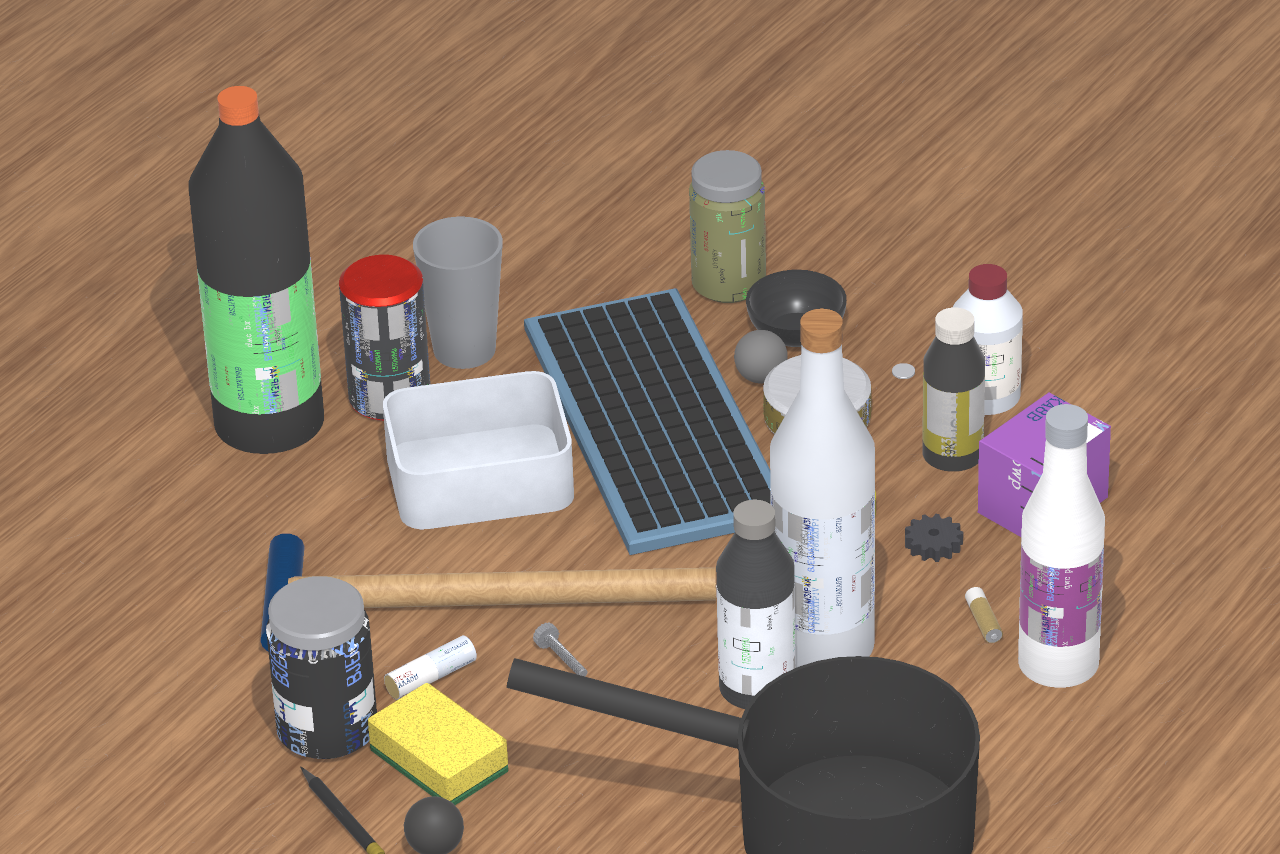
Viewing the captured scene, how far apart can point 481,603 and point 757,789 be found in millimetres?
369

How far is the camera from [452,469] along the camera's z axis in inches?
143.85

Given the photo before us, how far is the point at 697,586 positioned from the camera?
141.33 inches

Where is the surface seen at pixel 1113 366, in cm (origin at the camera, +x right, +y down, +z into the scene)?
(37.9, -4.8, 381.8)

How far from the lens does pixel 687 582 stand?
3.59 metres

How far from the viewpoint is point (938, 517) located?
144.07 inches

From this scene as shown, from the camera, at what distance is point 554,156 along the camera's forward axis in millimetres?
4069

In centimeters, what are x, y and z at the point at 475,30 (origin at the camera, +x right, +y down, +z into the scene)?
(-14.6, -35.1, 422.4)

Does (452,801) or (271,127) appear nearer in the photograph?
(452,801)

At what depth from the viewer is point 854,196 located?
4.01m

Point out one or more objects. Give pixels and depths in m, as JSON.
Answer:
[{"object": "battery", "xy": [983, 615], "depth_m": 3.564}, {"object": "bottle", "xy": [826, 501], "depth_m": 3.433}]

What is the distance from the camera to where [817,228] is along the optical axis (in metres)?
3.98

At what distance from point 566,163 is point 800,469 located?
27.91 inches

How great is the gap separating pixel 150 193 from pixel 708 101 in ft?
1.60

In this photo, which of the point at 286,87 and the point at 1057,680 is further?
the point at 286,87

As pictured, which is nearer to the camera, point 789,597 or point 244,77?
point 789,597

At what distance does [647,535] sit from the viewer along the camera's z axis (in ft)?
11.97

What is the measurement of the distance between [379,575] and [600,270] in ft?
1.46
